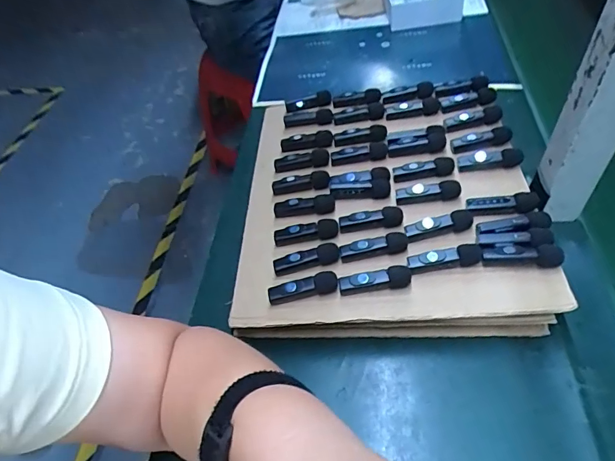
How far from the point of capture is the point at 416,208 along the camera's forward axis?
0.444 metres

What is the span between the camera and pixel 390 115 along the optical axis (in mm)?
534

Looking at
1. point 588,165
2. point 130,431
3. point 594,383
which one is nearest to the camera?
point 130,431

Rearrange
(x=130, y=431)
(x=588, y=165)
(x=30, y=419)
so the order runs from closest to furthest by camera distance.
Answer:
(x=30, y=419) < (x=130, y=431) < (x=588, y=165)

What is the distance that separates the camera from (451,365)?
38.0 cm

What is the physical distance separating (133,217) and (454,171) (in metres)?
1.330

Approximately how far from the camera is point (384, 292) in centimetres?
39.0

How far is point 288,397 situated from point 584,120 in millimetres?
332

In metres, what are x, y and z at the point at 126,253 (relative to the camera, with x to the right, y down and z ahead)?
(-0.635, 0.081, 1.505)

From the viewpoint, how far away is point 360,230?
17.08 inches

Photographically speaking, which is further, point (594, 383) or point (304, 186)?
point (304, 186)

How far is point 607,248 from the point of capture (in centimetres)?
43.4

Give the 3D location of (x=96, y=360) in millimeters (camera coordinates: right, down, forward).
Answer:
(-128, 78, 259)

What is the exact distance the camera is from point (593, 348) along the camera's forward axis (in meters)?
0.374

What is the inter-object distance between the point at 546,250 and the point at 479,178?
4.41 inches

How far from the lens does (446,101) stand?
1.710 ft

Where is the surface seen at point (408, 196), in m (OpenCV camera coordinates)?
(0.105, -0.035, 0.445)

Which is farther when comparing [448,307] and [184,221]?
[184,221]

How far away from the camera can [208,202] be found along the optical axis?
156.5 cm

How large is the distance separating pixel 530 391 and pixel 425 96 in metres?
0.358

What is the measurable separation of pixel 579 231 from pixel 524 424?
20.9cm

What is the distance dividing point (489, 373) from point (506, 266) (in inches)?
3.69

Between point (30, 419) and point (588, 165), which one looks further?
point (588, 165)
